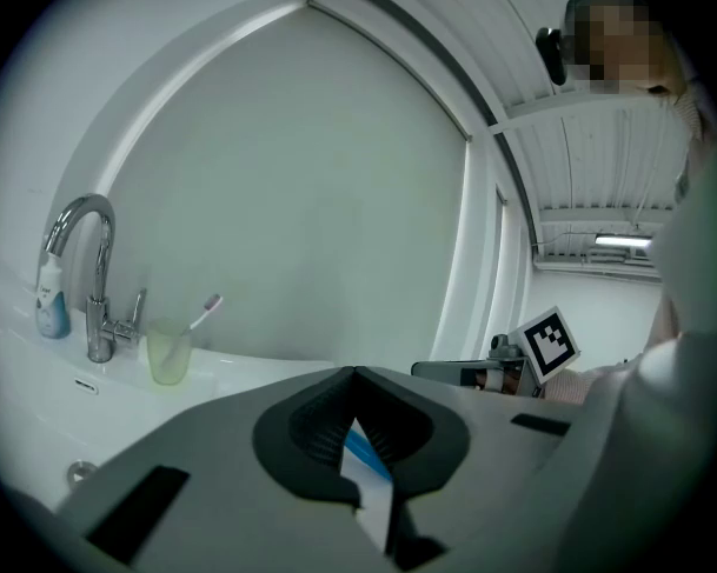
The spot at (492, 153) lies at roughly one hundred seven centimetres from the camera.
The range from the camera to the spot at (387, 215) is sixty-eight centimetres.
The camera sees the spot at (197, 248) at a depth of thirty-four centimetres.
